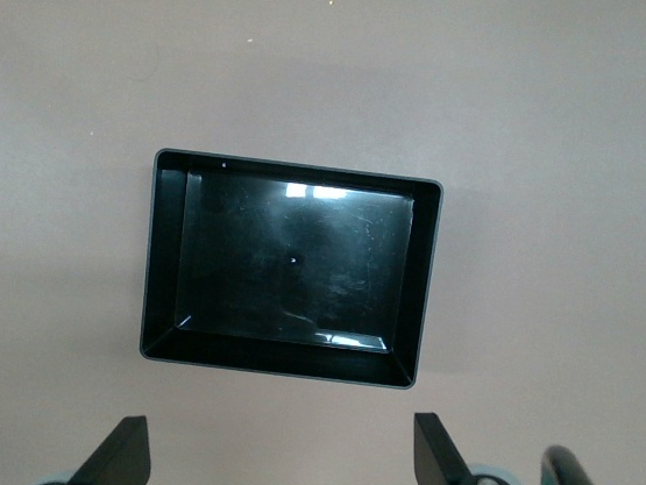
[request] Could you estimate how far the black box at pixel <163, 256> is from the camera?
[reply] 536 millimeters
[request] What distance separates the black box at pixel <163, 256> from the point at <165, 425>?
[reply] 255 millimeters
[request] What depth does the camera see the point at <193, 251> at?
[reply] 585 millimeters
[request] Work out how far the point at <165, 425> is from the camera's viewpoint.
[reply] 616 millimeters
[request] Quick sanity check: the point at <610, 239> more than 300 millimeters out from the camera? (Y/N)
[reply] Y
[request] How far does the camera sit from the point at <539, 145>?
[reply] 594 millimeters
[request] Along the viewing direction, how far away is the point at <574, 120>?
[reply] 592 millimeters
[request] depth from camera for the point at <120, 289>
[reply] 603 millimeters
